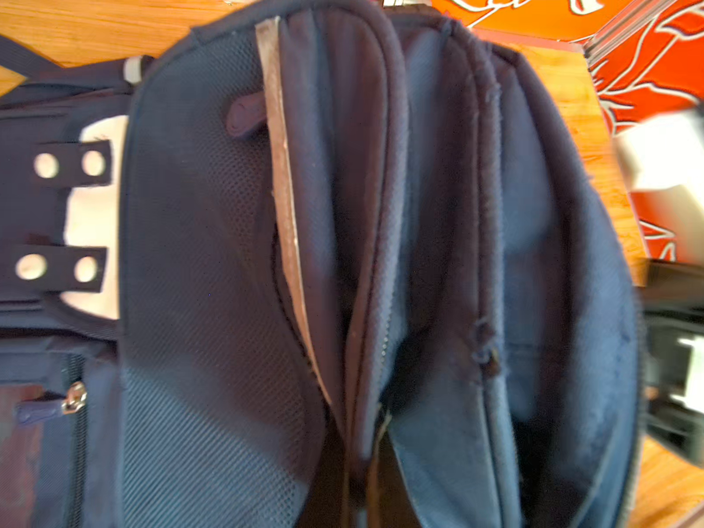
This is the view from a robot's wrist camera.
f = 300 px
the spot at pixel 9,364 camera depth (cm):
16
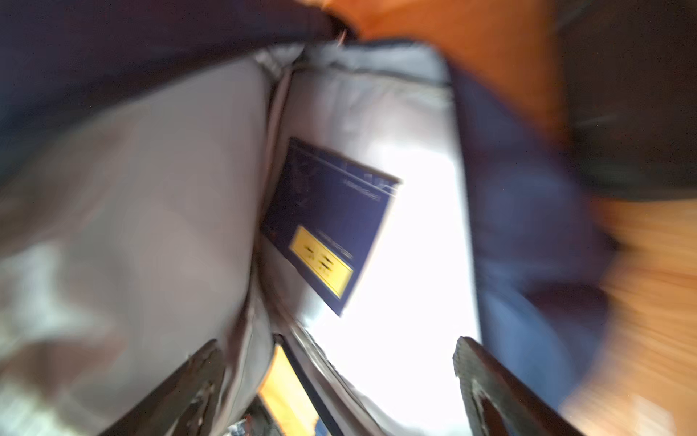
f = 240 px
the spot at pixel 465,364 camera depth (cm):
9
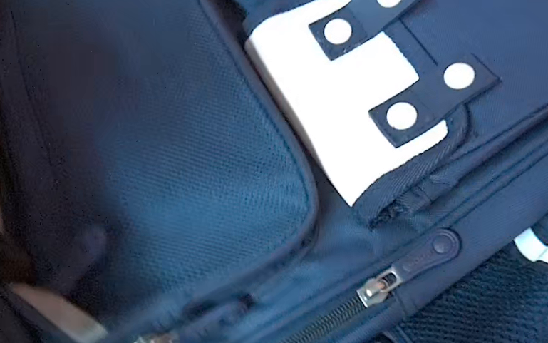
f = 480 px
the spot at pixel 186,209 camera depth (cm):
21
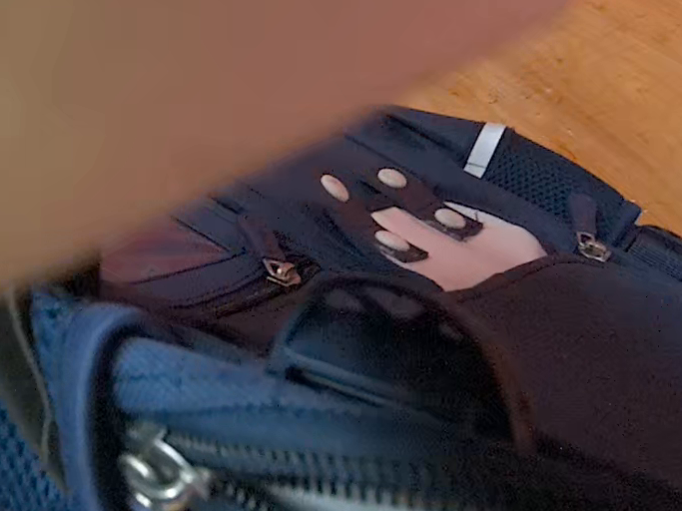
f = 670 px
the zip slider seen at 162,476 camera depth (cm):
9
